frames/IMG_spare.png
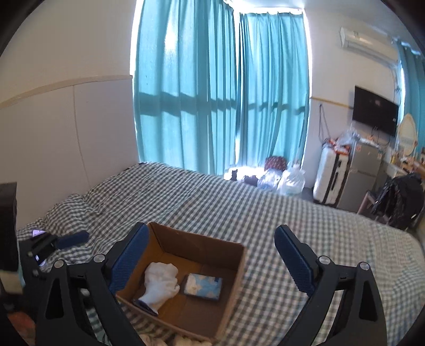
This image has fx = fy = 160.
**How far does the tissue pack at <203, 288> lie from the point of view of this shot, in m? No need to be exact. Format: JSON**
{"answer_m": 0.3}

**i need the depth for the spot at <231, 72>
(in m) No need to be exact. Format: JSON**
{"answer_m": 1.6}

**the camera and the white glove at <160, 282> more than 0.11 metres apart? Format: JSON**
{"answer": true}

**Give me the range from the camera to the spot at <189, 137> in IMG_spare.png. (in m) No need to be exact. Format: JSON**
{"answer_m": 1.3}

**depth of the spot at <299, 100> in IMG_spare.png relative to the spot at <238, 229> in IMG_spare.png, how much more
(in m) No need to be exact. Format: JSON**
{"answer_m": 1.3}

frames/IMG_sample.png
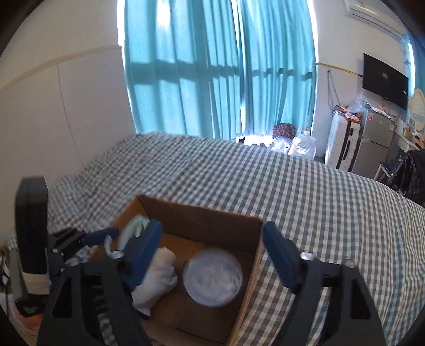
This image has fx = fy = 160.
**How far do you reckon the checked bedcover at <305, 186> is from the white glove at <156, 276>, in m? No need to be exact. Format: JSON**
{"answer_m": 0.4}

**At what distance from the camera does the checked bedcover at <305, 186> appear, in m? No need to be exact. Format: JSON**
{"answer_m": 0.3}

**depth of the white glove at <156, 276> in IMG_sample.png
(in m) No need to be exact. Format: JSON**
{"answer_m": 0.2}

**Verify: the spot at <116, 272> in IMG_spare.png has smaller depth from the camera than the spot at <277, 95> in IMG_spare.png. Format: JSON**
{"answer": true}

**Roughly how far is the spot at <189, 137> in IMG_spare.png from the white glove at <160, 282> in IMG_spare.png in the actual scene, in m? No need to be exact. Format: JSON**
{"answer_m": 1.1}

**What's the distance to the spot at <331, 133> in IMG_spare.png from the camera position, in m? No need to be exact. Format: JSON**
{"answer_m": 1.5}

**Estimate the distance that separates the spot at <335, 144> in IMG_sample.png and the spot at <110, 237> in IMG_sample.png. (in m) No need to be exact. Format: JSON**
{"answer_m": 1.8}

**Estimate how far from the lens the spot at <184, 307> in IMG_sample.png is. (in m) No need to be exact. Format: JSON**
{"answer_m": 0.2}

